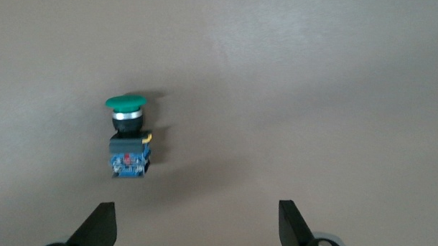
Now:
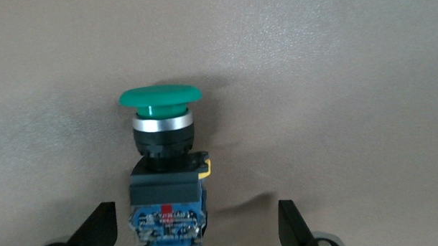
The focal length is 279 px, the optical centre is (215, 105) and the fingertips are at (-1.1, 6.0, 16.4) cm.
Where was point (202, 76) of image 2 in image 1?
[148, 91]
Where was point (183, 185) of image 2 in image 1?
[135, 144]
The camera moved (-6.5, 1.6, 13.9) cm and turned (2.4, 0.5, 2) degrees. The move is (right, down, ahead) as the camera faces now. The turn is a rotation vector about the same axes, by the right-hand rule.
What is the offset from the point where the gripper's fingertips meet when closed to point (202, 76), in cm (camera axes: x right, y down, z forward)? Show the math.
In image 1: (148, 91)
Lens distortion: small
With the camera's turn undone = (148, 91) rotated by (-2.4, -0.5, -2) degrees = (145, 105)
Parallax in x = 145 - 202 = -57 px
Pixels from centre = 145 - 215 = -70 px
Depth = (focal length × move right - pixels from centre × move ahead) / parallax = (279 × (-6.5) - (-70) × 13.9) / (-57) = (-1813.5 - (-973)) / (-57) = -840.5 / (-57) = 14.7 cm
Right of the camera = (x - centre x) × depth / focal length = (202 - 215) × 14.7 / 279 = -0.7 cm
Down from the camera = (y - centre y) × depth / focal length = (76 - 105) × 14.7 / 279 = -1.5 cm
From the fingertips = (right, down, depth) - fingertips = (-0.7, -1.5, 14.7) - (-1.1, 6.0, 16.4) = (0.4, -7.5, -1.7) cm
Between the fingers? no
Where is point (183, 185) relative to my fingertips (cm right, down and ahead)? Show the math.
In image 1: (135, 144)
Lens distortion: small
With the camera's turn undone = (135, 144) rotated by (-2.4, -0.5, -2) degrees = (133, 159)
Parallax in x = 133 - 183 = -50 px
Pixels from centre = 133 - 215 = -82 px
Depth = (focal length × move right - pixels from centre × move ahead) / parallax = (279 × (-6.5) - (-82) × 13.9) / (-50) = (-1813.5 - (-1139.8)) / (-50) = -673.7 / (-50) = 13.5 cm
Right of the camera = (x - centre x) × depth / focal length = (183 - 215) × 13.5 / 279 = -1.5 cm
Down from the camera = (y - centre y) × depth / focal length = (185 - 105) × 13.5 / 279 = 3.9 cm
From the fingertips = (right, down, depth) - fingertips = (-1.5, 3.9, 13.5) - (-1.1, 6.0, 16.4) = (-0.4, -2.1, -2.9) cm
Between the fingers? no
